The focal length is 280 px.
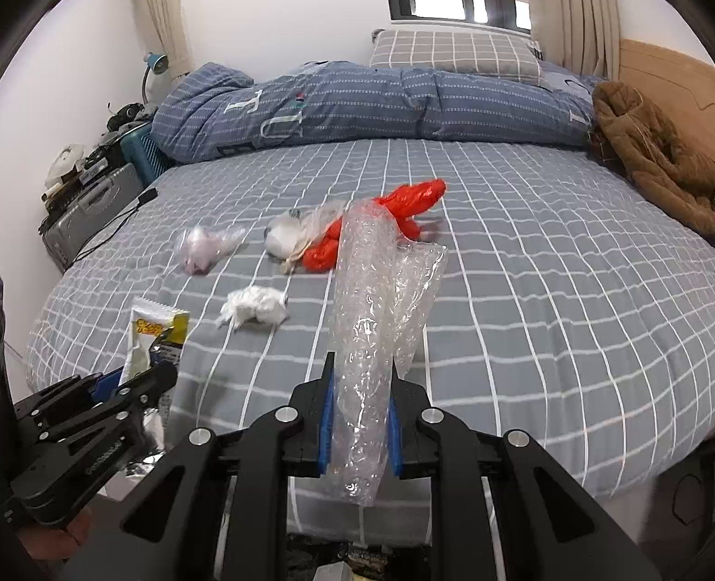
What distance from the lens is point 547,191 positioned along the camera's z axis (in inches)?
17.08

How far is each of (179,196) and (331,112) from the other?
488 mm

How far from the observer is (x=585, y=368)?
188 mm

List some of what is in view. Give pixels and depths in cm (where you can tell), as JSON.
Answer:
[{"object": "bed", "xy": [561, 315], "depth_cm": 23.3}, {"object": "wadded white tissue", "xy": [255, 306], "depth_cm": 24.5}, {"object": "bin", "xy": [351, 571]}]

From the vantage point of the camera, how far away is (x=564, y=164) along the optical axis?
571 mm

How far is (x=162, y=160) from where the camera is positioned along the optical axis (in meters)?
0.895

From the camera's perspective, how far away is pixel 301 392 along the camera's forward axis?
8.8 centimetres

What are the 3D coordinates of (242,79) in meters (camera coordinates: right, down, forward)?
(-0.485, -0.885, 0.866)

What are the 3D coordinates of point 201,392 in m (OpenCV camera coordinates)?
(-0.143, 0.092, 0.218)

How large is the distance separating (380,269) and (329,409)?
67 millimetres

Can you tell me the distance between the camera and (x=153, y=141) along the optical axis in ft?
2.643

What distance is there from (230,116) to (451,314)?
934 millimetres

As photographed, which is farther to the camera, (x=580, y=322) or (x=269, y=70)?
(x=269, y=70)

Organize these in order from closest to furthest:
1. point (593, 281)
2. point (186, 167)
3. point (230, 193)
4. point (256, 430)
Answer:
point (256, 430), point (593, 281), point (230, 193), point (186, 167)

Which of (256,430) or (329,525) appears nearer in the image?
(256,430)

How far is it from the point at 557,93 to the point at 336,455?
3.535ft

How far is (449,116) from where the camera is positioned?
65.0cm

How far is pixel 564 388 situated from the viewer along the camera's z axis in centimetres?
18.0
